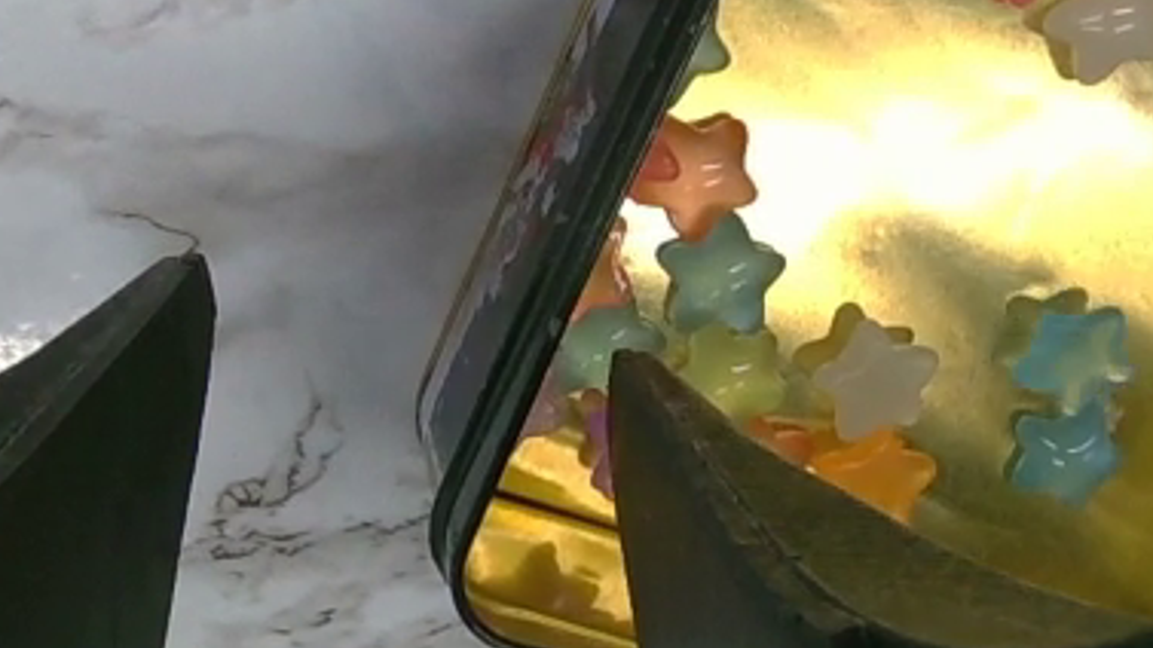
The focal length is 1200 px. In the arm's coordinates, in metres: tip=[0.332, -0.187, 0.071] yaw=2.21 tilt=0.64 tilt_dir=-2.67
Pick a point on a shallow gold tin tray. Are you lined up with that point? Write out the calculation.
Shallow gold tin tray: pixel (937, 172)
Going straight down, the gripper lands at: (374, 266)
Gap right in the image ≈ 0.094 m
Gap up in the image ≈ 0.015 m
Image right, in the arm's axes = (cos(yaw), sin(yaw)) = (cos(2.21), sin(2.21)) = (-0.597, 0.803)
Image up, in the arm's axes = (-sin(yaw), cos(yaw)) = (-0.803, -0.597)
Move = gap right × image right + gap up × image up = 0.094 × (-0.597, 0.803) + 0.015 × (-0.803, -0.597) = (-0.068, 0.067) m
New position = tip + move = (0.332, -0.187) + (-0.068, 0.067) = (0.264, -0.120) m
Distance to move = √((-0.068)² + 0.067²) = 0.095 m
Lined up (within 0.02 m)? 0.095 ≥ 0.02, so no
